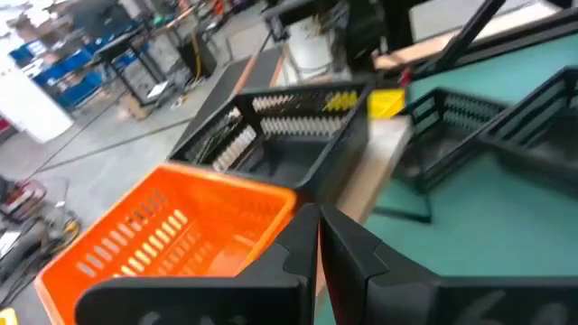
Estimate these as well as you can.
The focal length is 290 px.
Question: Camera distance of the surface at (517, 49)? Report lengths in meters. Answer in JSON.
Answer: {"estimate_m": 0.49}

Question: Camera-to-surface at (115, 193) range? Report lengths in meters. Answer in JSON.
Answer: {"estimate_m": 2.62}

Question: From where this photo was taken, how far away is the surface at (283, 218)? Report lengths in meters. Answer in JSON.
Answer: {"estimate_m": 0.14}

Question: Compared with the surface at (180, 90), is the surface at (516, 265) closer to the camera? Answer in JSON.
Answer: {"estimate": true}

